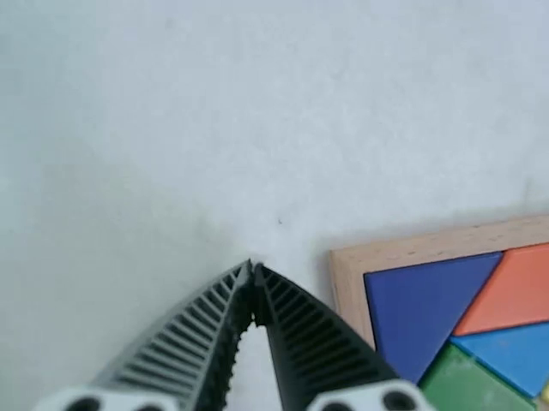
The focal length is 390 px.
Question: Depth comparison between point column 304, row 312 and point column 293, row 18: which is farther?
Answer: point column 293, row 18

Question: Tell me how far into the scene point column 425, row 229 sits, measured from the camera. Use metres.
Answer: 0.143 m

Question: Measure the straight-line distance from point column 425, row 229 to point column 258, row 372. Use metres.
Answer: 0.082 m

Question: how far is it point column 497, row 172 to point column 40, row 315
Use metres.
Answer: 0.179 m

Question: If you stretched a string from point column 293, row 18 straight to point column 304, row 312, how long would it be? Use metres.
Answer: 0.111 m

Question: Let me know the depth of point column 40, row 315. Use metres.
Answer: 0.147 m

Question: Give me the depth of point column 258, row 372. Use metres.
Answer: 0.146 m

Question: does the camera sit more than 0.1 m from point column 497, row 172
Answer yes or no.
Answer: yes

